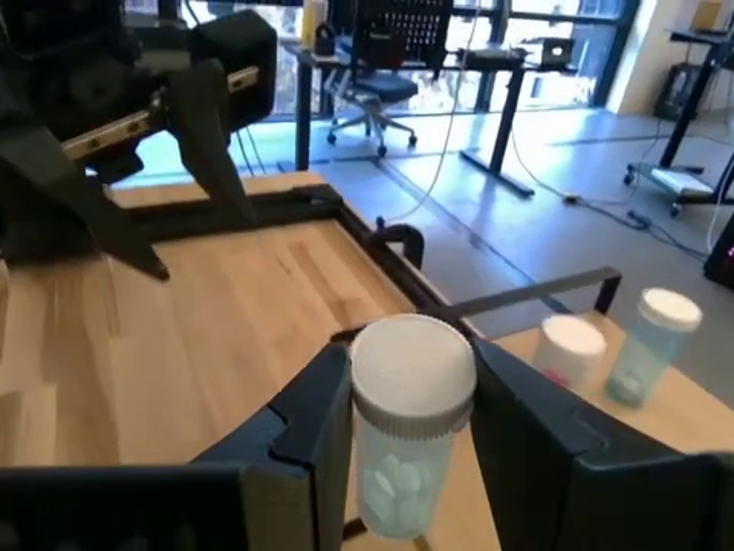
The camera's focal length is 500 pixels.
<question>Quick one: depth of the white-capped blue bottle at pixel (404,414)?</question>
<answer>4 inches.</answer>
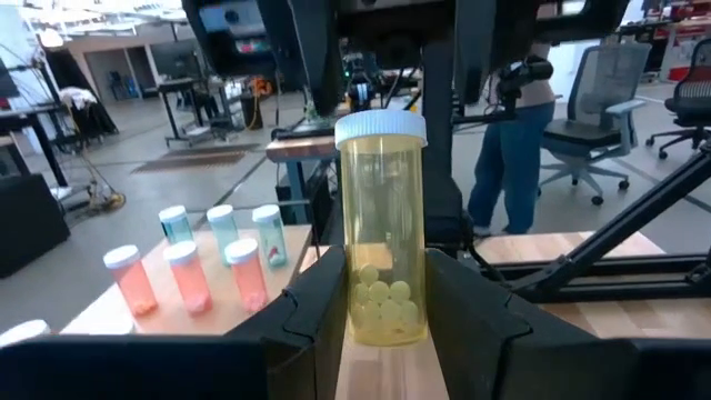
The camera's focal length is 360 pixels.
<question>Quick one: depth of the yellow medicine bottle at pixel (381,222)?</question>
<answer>4 inches.</answer>
